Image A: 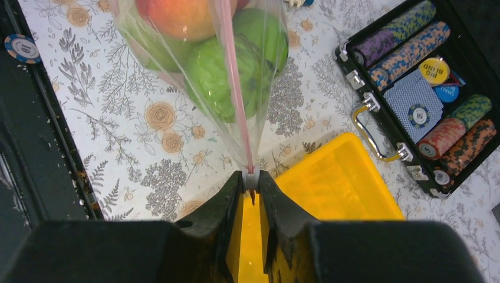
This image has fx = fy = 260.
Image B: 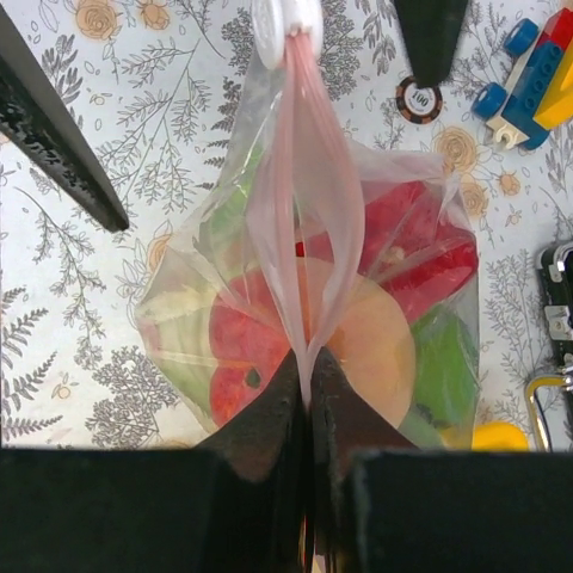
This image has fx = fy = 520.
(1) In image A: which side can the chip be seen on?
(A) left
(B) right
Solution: (A) left
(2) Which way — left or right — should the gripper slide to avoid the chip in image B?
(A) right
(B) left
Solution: (B) left
